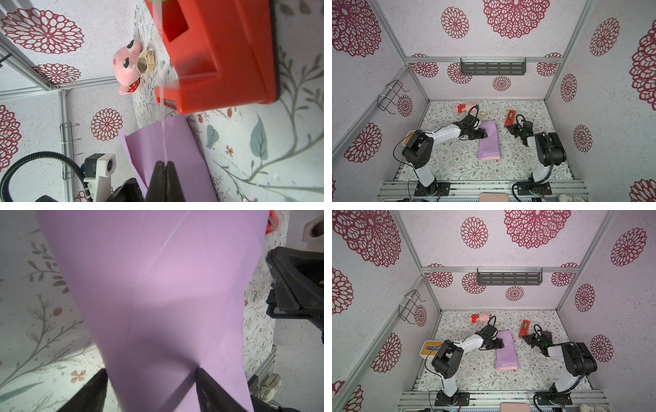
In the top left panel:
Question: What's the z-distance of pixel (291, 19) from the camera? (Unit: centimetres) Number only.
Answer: 7.2

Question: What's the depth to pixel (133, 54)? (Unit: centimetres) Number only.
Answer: 38.2

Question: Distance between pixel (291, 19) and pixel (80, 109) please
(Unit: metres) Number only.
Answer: 0.912

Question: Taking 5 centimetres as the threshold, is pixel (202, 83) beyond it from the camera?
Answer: Yes

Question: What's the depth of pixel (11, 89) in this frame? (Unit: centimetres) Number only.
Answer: 71.9

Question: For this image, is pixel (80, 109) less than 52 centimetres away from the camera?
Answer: No

